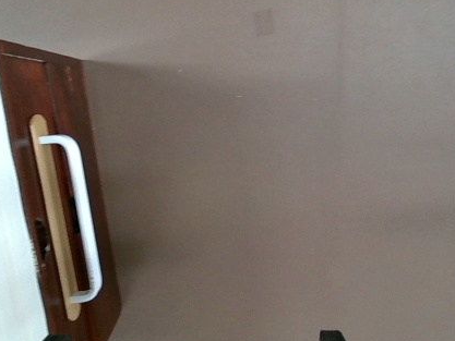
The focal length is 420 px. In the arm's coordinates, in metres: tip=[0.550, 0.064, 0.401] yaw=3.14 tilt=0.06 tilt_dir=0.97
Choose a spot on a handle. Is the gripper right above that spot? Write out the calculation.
Handle: at (86, 221)
Going straight down, the gripper lands at: (221, 159)
Gap right in the image ≈ -0.127 m
Gap up in the image ≈ -0.035 m
Image right, in the arm's axes = (cos(yaw), sin(yaw)) = (cos(3.14), sin(3.14)) = (-1.000, 0.002)
Image up, in the arm's axes = (-sin(yaw), cos(yaw)) = (-0.002, -1.000)
Move = gap right * image right + gap up * image up = -0.127 * (-1.000, 0.002) + (-0.035) * (-0.002, -1.000) = (0.127, 0.035) m
Goal = tip + move = (0.550, 0.064) + (0.127, 0.035) = (0.677, 0.099) m
Distance to move = sqrt(0.127^2 + 0.035^2) = 0.132 m
Lined up (within 0.02 m)? 0.132 >= 0.02, so no
